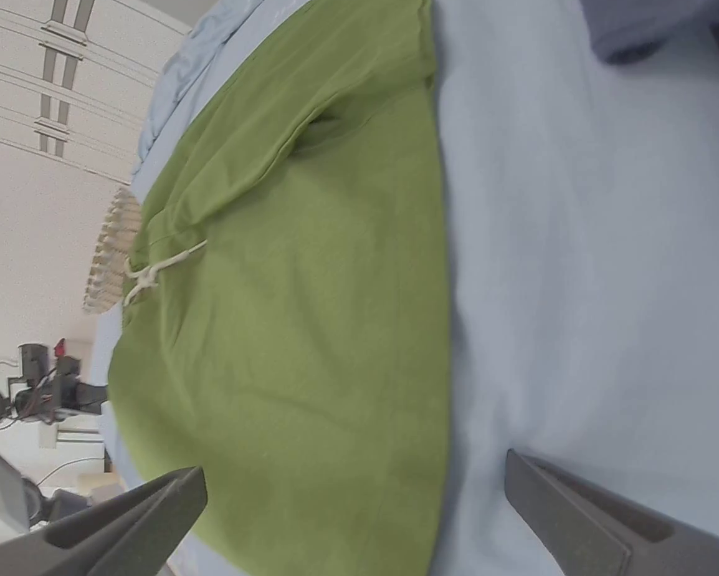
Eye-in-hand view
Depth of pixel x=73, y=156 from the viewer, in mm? 1737 millimeters or so.
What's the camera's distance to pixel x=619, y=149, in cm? Approximately 8.1 centimeters.
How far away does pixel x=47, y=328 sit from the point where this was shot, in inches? It's about 92.4 inches away.
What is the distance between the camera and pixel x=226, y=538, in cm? Somewhere near 13.4 centimeters.
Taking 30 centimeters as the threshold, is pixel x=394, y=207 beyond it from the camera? no
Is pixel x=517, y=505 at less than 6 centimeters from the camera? no
